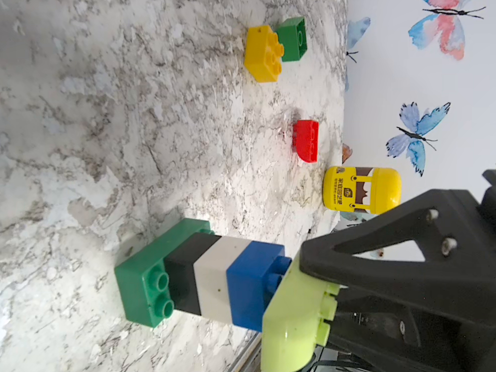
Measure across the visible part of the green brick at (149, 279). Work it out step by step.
True size ≈ 6.0 cm
Edges: (129, 319), (178, 222)
Size in the image = sqrt((178 - 129)^2 + (319 - 222)^2) = 109 px
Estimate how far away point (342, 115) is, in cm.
68.9
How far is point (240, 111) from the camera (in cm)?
28.4
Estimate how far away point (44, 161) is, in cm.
13.6
